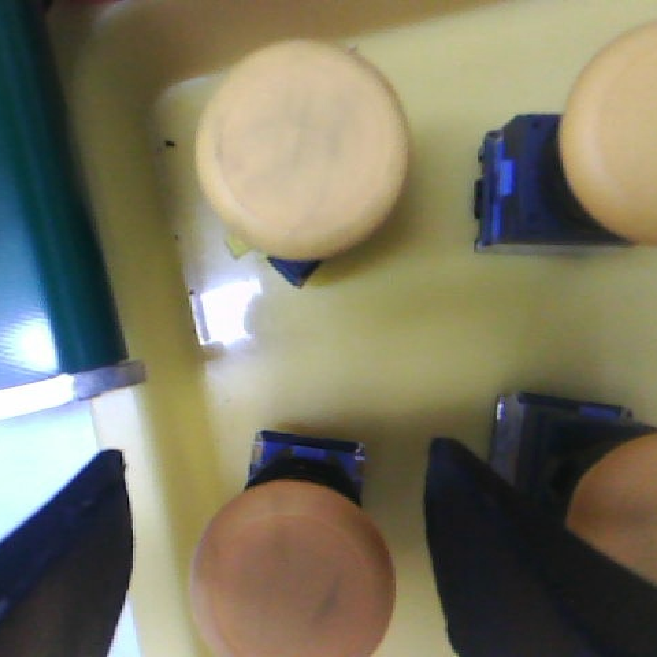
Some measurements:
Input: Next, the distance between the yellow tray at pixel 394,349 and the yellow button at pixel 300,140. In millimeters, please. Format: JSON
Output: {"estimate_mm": 91}
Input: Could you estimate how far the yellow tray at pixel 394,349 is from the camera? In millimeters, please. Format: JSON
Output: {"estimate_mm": 194}
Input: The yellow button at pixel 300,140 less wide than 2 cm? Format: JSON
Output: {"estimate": false}
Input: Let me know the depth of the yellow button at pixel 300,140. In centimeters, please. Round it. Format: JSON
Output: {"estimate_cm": 12}
